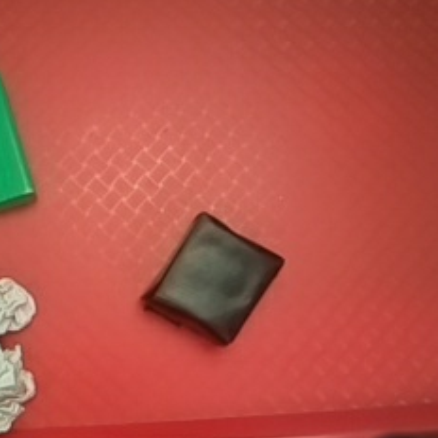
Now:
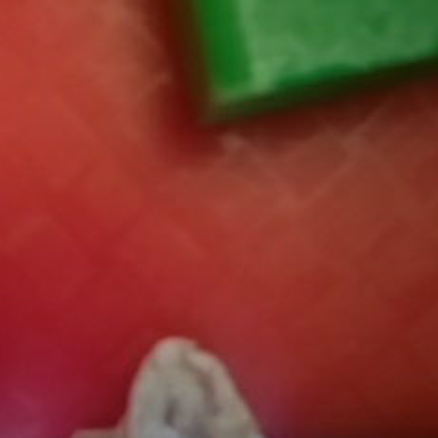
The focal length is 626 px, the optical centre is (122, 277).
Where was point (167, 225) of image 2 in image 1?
out of view
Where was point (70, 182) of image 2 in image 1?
out of view
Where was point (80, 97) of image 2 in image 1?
out of view
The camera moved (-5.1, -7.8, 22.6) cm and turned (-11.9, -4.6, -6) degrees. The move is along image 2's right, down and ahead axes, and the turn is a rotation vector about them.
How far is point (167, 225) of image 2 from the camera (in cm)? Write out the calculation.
In image 1: out of view, so can't triangulate
Depth by eye ≈ 6.5 cm
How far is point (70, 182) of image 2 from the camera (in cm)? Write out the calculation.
In image 1: out of view, so can't triangulate
Depth by eye ≈ 6.5 cm
